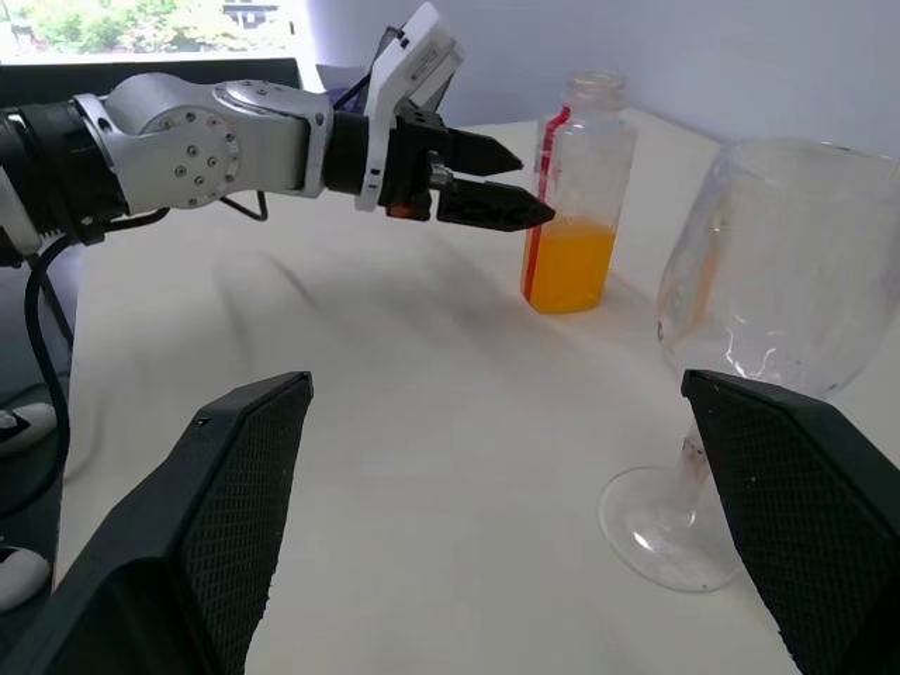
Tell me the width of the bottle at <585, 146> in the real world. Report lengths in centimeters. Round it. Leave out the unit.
5

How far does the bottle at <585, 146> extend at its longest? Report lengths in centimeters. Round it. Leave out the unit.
15

